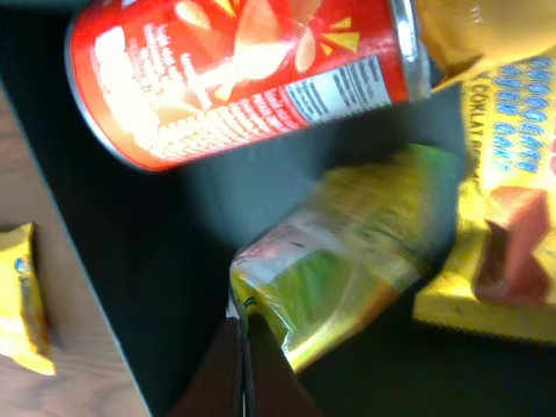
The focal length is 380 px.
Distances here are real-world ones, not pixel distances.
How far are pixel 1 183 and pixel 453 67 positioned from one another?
0.278 metres

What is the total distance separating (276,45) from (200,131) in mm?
37

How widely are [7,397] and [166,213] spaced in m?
0.339

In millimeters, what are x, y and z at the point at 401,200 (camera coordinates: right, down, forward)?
(46, -3, 149)

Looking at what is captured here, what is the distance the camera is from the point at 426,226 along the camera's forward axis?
0.156 m

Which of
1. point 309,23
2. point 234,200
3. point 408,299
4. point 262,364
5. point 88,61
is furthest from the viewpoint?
point 234,200

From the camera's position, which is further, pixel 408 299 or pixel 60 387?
pixel 60 387

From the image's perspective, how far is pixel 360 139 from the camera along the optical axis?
165 millimetres

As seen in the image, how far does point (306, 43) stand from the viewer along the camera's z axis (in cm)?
9.4

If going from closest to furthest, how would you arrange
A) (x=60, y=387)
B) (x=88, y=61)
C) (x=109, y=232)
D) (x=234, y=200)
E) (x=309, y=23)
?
1. (x=309, y=23)
2. (x=88, y=61)
3. (x=109, y=232)
4. (x=234, y=200)
5. (x=60, y=387)

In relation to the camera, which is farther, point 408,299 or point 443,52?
point 408,299

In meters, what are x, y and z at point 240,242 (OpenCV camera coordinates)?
(-0.021, 0.018, 0.202)

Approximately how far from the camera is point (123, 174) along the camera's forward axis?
15.5cm

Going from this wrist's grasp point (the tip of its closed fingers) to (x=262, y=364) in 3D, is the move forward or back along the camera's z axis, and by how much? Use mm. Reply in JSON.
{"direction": "back", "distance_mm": 25}

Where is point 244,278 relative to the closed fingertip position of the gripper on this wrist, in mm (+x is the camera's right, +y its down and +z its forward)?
(0, -14, 14)

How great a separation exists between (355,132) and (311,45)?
0.247ft

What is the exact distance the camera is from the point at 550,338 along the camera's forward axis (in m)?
0.149

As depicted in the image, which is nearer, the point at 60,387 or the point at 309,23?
the point at 309,23

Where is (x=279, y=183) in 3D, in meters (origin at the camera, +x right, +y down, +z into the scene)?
(0.000, -0.012, 0.183)

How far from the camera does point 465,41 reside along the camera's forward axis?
0.114 m

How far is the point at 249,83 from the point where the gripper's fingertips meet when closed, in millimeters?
69

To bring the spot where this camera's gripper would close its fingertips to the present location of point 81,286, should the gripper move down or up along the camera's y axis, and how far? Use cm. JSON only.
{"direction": "down", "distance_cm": 2.2}

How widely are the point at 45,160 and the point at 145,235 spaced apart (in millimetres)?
54

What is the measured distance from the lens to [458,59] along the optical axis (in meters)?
0.117

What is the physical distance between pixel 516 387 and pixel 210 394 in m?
0.128

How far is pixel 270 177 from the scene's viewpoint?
0.183m

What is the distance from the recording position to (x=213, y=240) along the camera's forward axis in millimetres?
206
